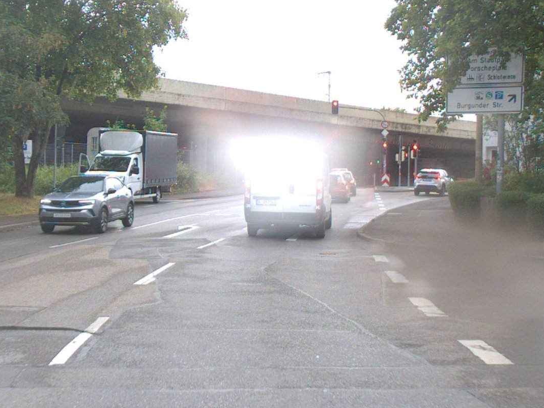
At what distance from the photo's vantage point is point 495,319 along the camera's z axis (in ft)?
30.7

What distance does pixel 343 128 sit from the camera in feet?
249

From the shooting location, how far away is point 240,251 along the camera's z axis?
1743cm

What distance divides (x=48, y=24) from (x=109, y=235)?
1120 cm

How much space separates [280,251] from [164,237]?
4595mm

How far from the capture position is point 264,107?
66.6 metres

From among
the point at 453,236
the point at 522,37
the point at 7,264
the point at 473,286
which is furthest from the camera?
the point at 522,37

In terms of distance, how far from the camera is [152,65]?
32.7 m

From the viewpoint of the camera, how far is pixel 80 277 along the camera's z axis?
1263 cm

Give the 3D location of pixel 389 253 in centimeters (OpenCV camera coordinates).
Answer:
(247, 100, 1769)

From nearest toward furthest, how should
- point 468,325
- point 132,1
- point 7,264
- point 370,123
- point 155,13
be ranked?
point 468,325, point 7,264, point 132,1, point 155,13, point 370,123

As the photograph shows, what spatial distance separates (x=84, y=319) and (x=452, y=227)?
52.9 ft

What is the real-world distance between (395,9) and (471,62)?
16.0 feet

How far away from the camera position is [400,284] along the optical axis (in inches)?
494

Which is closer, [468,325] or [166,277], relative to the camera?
[468,325]

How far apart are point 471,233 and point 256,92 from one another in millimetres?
45573

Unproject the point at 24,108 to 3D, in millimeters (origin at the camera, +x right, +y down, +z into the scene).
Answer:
(-7675, -2822, 24926)

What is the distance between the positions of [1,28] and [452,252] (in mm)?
16658

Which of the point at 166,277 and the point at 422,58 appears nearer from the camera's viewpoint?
the point at 166,277

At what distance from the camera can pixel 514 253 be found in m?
16.6

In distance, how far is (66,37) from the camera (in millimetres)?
29243

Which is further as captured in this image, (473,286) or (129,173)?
(129,173)

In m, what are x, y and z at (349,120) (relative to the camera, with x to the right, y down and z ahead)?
(6.82, -7.04, 73.44)
